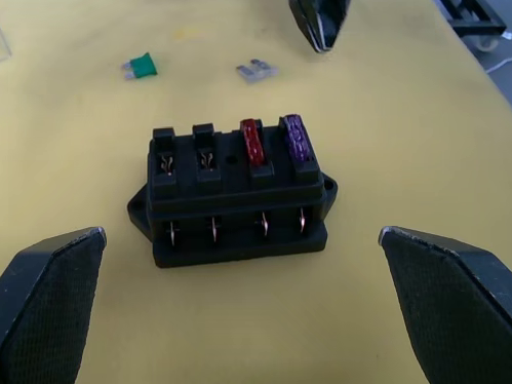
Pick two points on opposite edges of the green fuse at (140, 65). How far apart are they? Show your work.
Real span ≈ 1.7 cm
Endpoints: (125, 69), (153, 63)
Apparent span = sqrt((153 - 125)^2 + (69 - 63)^2) = 29 px
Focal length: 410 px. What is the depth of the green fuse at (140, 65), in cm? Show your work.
Depth = focal length * real span / apparent span = 410 * 1.7 / 29 = 24.0 cm
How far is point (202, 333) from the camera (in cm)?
13.0
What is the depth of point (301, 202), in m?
0.135
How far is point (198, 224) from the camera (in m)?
0.141
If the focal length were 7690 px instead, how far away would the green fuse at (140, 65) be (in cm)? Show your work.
Depth = focal length * real span / apparent span = 7690 * 1.7 / 29 = 450.8 cm
